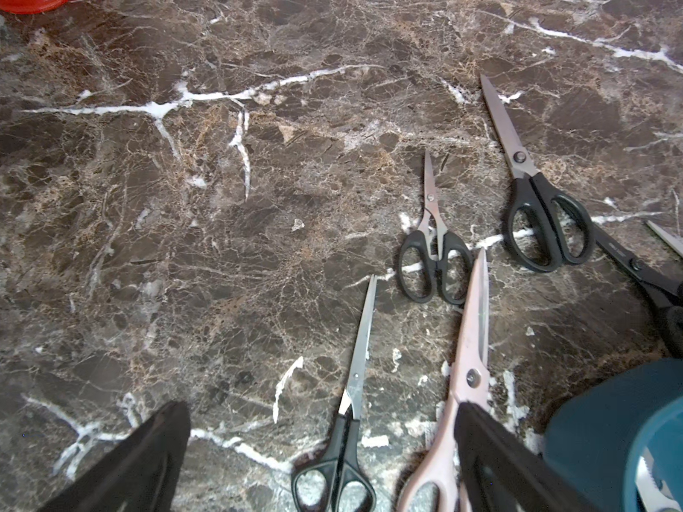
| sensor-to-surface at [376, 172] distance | 24 cm |
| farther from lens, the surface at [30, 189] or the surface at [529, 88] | the surface at [529, 88] |
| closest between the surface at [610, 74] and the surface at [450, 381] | the surface at [450, 381] |
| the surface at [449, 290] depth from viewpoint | 22 cm |
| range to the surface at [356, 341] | 20 cm |
